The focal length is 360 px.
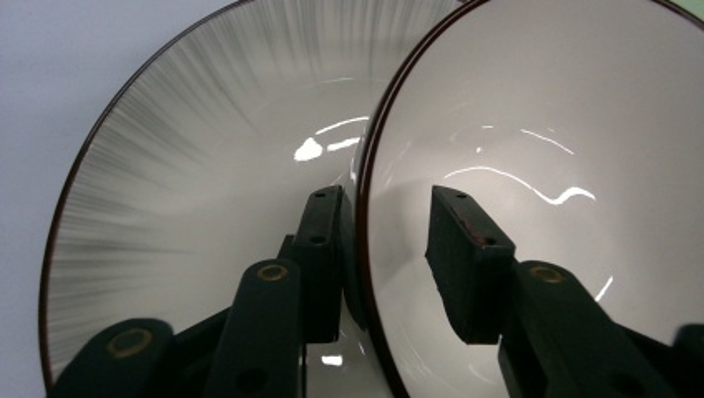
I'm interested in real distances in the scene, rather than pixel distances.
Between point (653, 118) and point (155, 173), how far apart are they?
0.15 meters

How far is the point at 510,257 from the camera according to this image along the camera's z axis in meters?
0.07

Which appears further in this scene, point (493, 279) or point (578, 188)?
point (578, 188)

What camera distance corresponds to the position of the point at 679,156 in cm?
10.5

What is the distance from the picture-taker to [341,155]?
130mm

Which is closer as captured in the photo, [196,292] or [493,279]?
[493,279]

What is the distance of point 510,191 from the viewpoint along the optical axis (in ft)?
0.43

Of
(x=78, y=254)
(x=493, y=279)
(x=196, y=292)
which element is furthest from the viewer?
(x=196, y=292)

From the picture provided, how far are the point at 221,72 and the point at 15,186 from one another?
72 mm

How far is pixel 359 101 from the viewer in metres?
0.13

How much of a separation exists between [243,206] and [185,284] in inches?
1.17

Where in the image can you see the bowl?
(538, 125)

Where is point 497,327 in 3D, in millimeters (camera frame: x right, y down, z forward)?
(29, 26, 73)

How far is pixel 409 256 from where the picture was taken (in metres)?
0.12

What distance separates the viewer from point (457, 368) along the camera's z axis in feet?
0.41

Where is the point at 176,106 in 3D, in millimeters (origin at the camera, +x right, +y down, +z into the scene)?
(-52, -28, 107)

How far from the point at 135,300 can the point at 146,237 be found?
1.8 cm

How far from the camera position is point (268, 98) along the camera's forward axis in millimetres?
123
